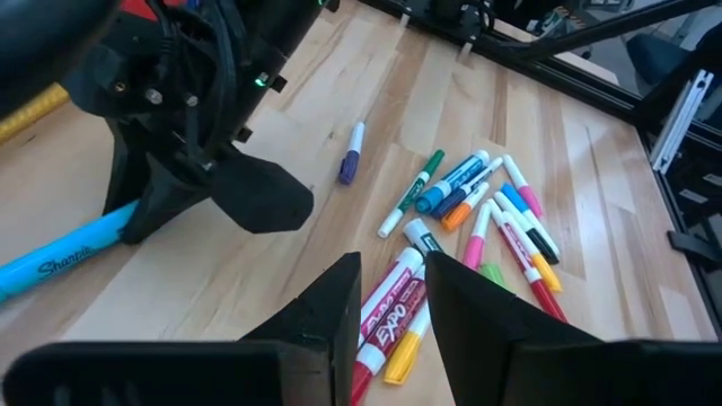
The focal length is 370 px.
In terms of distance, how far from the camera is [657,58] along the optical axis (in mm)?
2072

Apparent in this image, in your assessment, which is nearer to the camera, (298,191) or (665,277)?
(298,191)

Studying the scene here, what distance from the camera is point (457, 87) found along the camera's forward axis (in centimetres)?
50.0

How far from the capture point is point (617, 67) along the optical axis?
2208mm

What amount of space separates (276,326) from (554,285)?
1.041 ft

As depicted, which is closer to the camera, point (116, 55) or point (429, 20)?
point (116, 55)

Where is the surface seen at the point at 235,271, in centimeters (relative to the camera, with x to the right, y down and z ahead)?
(-8.9, 4.5, 25.4)

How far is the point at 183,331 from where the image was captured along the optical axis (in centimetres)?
22.1

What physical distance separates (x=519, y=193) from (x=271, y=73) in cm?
29.2

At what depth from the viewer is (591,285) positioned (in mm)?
344

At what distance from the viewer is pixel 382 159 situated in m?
0.37

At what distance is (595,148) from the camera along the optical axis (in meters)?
0.51

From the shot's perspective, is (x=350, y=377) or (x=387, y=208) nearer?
(x=350, y=377)

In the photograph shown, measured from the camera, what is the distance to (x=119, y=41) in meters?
0.16

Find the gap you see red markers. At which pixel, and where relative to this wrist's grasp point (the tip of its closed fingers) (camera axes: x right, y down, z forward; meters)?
(394, 320), offset (0.011, 0.059, 0.138)

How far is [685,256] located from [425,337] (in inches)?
14.32

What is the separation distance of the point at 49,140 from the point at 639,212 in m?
0.60

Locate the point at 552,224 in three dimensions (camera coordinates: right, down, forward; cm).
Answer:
(19.8, 2.0, 38.2)
